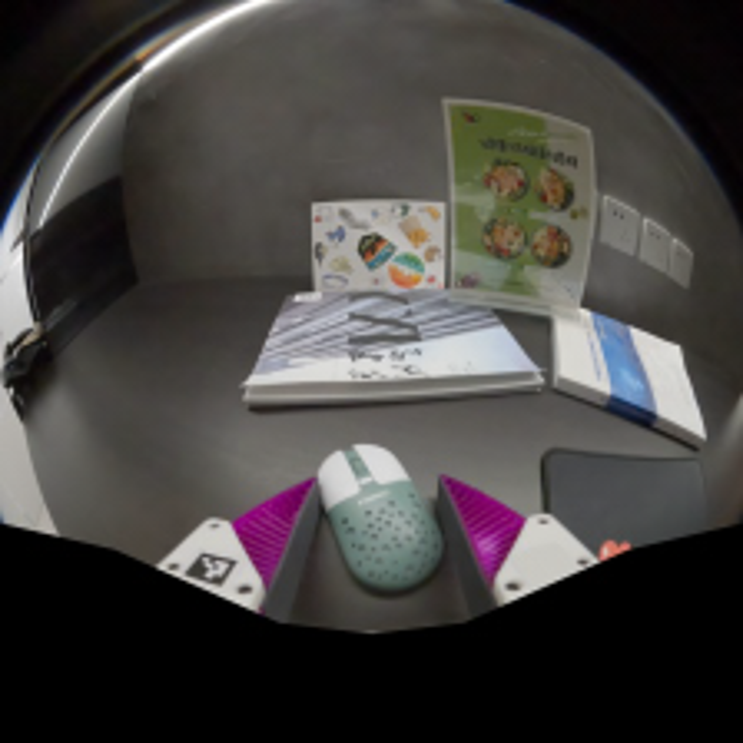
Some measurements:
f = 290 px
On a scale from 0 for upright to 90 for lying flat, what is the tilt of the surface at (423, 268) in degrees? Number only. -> 16
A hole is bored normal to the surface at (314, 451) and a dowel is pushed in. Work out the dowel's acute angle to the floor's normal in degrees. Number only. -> 0
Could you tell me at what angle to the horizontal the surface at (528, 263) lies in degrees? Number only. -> 90
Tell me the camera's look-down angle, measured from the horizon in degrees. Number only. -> 39
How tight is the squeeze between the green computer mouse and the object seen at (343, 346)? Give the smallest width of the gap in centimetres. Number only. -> 8.7
